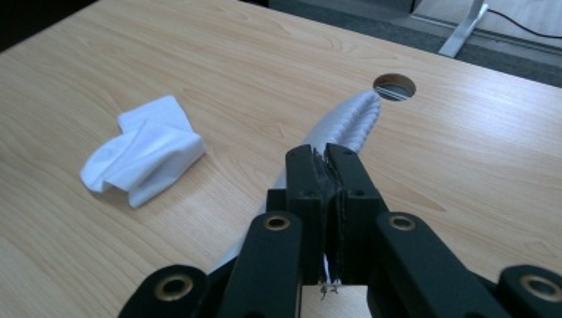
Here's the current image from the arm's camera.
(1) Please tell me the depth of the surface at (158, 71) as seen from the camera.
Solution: 43.6 cm.
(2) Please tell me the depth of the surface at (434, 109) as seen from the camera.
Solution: 34.9 cm.
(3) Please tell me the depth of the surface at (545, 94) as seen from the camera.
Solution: 34.8 cm.
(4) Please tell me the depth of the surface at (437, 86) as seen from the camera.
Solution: 37.1 cm.
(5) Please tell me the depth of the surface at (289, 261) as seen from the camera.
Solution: 6.0 cm.
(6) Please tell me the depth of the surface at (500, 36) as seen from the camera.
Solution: 131.7 cm.
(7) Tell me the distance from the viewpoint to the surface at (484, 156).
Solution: 30.7 cm.
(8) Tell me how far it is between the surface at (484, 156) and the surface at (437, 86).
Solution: 10.6 cm.
